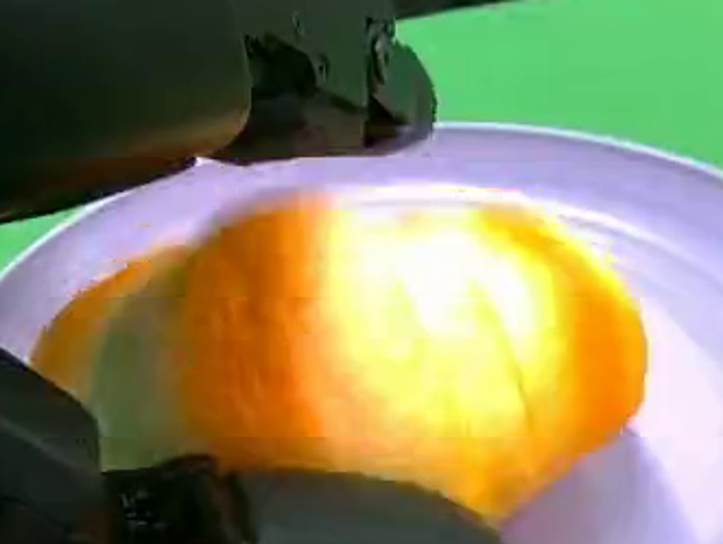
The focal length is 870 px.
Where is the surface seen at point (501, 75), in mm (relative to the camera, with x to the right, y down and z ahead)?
(59, -84, 392)

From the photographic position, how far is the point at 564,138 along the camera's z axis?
0.835ft

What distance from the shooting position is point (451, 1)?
93.7 cm

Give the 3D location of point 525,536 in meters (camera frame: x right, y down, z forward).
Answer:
(0.029, 0.048, 0.154)

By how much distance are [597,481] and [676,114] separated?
8.15 inches

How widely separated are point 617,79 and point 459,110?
0.227ft

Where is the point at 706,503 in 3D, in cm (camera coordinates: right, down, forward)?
(6.1, 4.2, 15.7)

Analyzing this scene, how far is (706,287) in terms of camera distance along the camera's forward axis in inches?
8.40

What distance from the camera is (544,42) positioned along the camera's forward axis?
0.430 metres

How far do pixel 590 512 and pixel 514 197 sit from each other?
11.8cm

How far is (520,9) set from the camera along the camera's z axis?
0.489 metres

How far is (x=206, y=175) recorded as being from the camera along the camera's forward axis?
26.3 cm

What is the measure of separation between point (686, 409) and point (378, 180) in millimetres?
124

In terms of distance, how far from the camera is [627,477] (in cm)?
16.5

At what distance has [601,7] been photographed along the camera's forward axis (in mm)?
481

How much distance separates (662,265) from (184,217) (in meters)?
0.131

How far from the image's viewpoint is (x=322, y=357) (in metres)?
0.123
